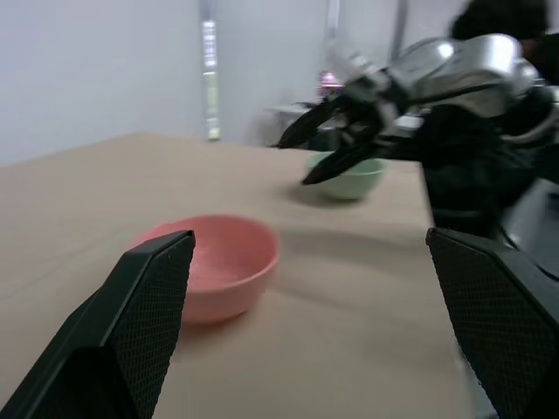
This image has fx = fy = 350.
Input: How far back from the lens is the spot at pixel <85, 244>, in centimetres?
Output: 40.7 centimetres from the camera.
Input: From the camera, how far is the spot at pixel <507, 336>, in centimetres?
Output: Around 6.7 centimetres.
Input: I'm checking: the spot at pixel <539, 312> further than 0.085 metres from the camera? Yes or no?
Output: no
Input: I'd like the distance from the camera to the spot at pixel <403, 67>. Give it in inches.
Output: Approximately 13.5 inches.
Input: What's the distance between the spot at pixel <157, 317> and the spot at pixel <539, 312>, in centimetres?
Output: Straight line: 7.3 centimetres.
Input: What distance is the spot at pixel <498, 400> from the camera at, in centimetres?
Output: The spot at pixel <498, 400> sits about 7.1 centimetres away.
